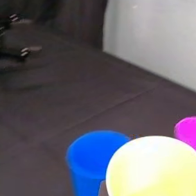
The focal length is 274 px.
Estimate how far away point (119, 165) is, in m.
0.169
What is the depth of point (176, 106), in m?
0.520
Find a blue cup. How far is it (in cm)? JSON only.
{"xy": [94, 162], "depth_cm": 29.6}
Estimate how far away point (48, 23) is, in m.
0.959
